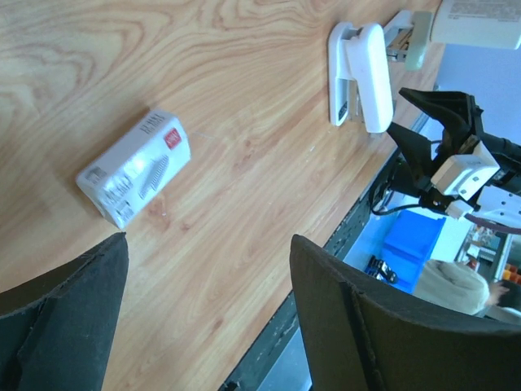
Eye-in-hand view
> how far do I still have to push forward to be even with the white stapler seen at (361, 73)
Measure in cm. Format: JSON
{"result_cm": 19.4}
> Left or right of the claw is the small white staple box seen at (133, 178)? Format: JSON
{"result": "left"}
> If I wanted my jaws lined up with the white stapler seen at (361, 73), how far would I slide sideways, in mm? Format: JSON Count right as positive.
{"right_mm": 130}
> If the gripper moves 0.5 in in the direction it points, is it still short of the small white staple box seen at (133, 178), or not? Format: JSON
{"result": true}
